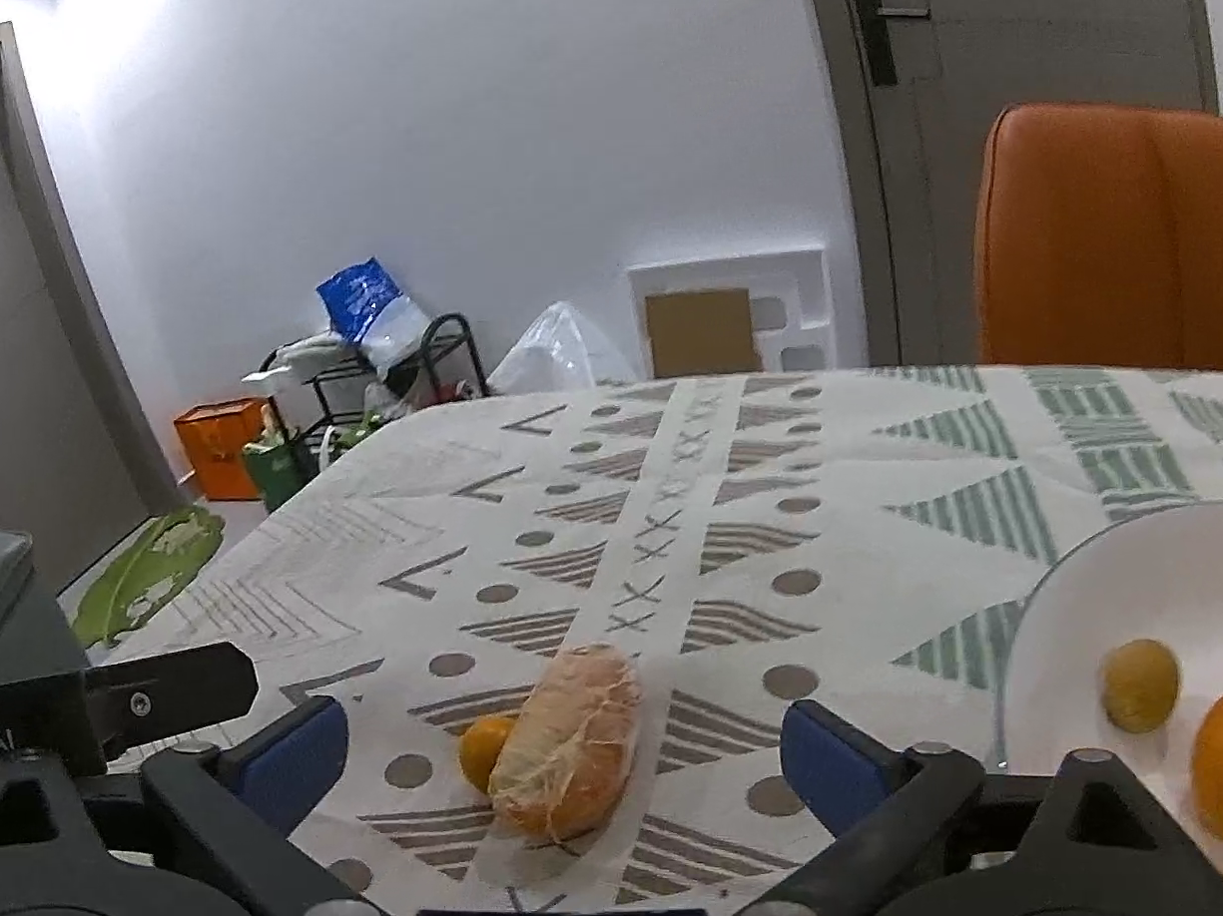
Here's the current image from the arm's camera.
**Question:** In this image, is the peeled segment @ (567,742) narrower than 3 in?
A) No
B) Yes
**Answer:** B

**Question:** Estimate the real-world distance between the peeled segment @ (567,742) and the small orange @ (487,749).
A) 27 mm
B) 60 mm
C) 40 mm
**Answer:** A

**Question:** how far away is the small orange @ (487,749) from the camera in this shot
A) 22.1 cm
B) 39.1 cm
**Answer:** A

